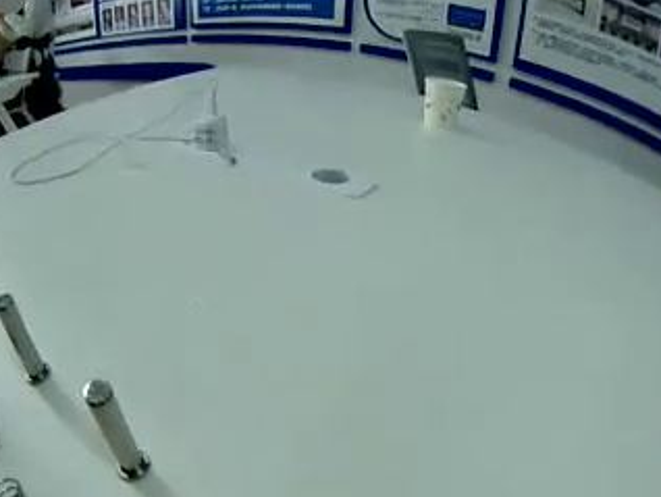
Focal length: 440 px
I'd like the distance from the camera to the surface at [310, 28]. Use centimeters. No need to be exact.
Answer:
219 cm
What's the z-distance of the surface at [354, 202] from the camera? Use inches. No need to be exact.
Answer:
16 in
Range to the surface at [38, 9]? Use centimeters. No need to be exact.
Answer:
186 cm
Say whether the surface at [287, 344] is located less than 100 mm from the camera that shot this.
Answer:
Nope
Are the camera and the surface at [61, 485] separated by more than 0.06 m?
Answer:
Yep
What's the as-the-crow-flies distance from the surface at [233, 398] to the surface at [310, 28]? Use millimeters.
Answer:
2370 mm
